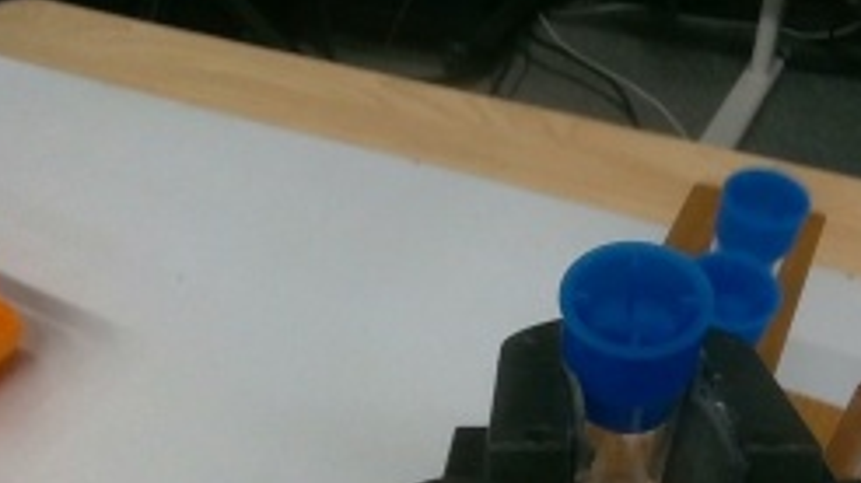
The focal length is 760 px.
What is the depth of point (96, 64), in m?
0.471
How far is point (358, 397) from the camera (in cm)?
26.5
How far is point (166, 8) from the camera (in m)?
1.414
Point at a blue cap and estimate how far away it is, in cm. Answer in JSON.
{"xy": [764, 201], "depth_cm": 14.1}
